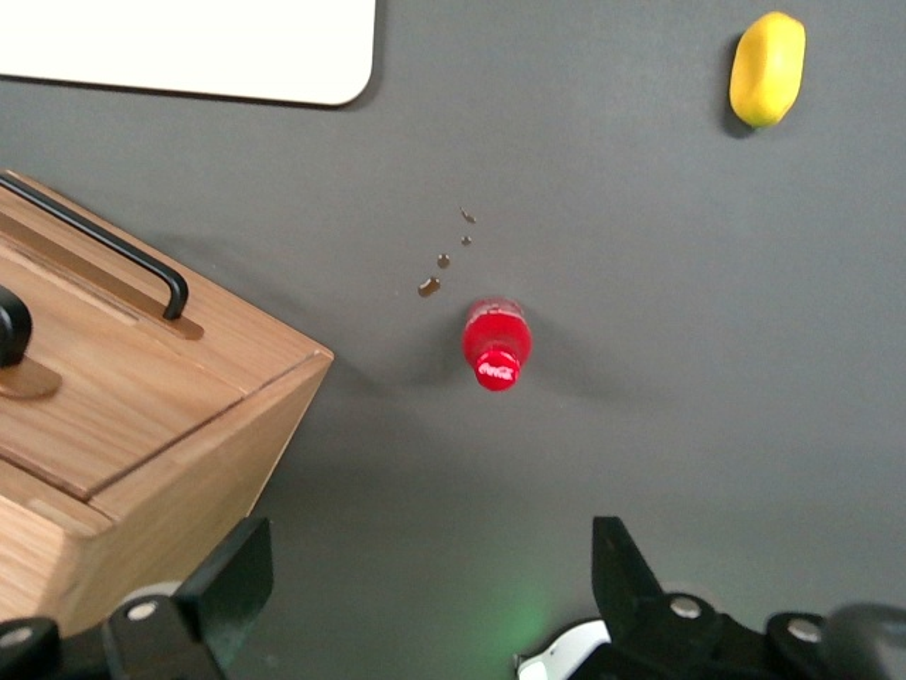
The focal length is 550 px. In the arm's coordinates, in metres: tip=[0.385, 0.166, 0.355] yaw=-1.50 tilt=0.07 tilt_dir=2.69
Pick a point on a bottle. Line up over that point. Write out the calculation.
Bottle: pixel (496, 336)
Going straight down, the gripper lands at: (464, 325)
Offset right in the image ≈ 0.026 m
Offset up in the image ≈ 0.014 m (as if seen from straight overhead; perspective puts the point's pixel below the landing spot)
Image right, in the arm's axes = (cos(yaw), sin(yaw)) = (cos(-1.50), sin(-1.50)) = (0.071, -0.997)
Image up, in the arm's axes = (-sin(yaw), cos(yaw)) = (0.997, 0.071)
Move = offset right × image right + offset up × image up = 0.026 × (0.071, -0.997) + 0.014 × (0.997, 0.071) = (0.016, -0.025) m
Goal = tip + move = (0.385, 0.166) + (0.016, -0.025) = (0.401, 0.141) m
Length of the move = √(0.016² + (-0.025)²) = 0.030 m
Lined up to begin with (within 0.02 m)? 0.030 ≥ 0.02, so no
